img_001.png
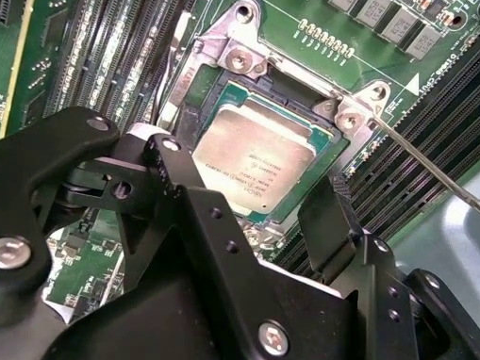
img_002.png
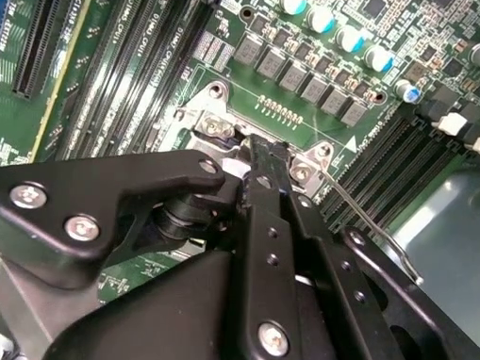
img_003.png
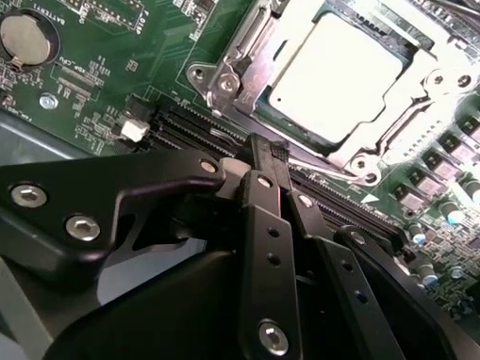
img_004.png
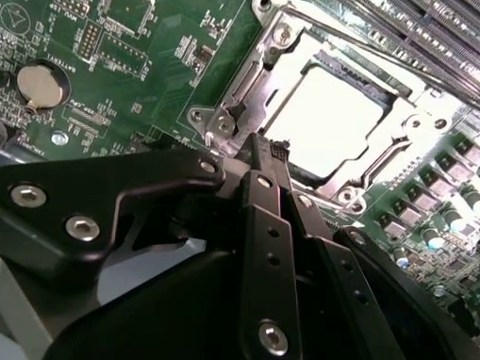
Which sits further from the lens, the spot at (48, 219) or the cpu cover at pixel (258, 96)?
The cpu cover at pixel (258, 96).
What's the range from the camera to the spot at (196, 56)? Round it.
About 16 centimeters.
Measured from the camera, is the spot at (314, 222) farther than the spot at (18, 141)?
No.
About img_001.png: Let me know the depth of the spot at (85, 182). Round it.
About 10 centimeters.
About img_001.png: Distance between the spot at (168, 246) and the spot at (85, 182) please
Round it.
About 3 centimeters.
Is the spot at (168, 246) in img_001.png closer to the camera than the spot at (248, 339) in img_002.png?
No.
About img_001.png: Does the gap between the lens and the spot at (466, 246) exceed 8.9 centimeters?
Yes.
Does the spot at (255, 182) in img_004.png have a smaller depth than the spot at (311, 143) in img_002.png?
Yes.
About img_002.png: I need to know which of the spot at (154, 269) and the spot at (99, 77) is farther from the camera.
The spot at (154, 269).
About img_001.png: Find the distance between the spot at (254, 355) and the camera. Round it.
About 6 centimeters.
